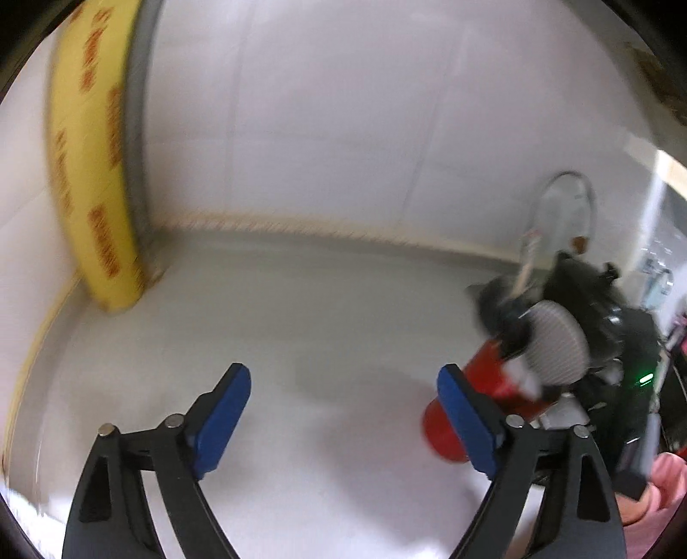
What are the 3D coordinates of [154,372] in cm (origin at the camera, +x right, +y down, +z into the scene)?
(-20.6, 8.5, 22.6)

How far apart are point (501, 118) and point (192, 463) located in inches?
21.36

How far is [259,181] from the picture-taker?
0.366 m

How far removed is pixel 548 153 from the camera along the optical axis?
1.174 feet

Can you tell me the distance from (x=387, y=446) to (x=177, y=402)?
219mm

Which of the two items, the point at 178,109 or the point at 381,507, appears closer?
the point at 381,507

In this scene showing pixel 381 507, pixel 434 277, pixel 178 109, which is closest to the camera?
pixel 381 507

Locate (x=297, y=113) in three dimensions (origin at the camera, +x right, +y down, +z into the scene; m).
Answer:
(-0.063, -0.254, 0.303)

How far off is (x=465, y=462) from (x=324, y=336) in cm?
23.1

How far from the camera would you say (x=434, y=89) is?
289 millimetres

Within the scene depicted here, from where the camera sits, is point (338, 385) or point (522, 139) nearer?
point (338, 385)

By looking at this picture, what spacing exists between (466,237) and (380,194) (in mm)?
213

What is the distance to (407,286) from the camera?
1.429 feet

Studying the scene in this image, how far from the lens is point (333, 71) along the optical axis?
265 mm

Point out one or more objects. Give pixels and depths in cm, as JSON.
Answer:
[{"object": "bare counter", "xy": [321, 310], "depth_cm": 35.5}, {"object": "red holder", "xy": [485, 378], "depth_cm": 17.8}]

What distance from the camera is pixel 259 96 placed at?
275 mm

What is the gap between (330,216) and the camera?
426 millimetres

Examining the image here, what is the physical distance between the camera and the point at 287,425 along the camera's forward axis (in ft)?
0.756
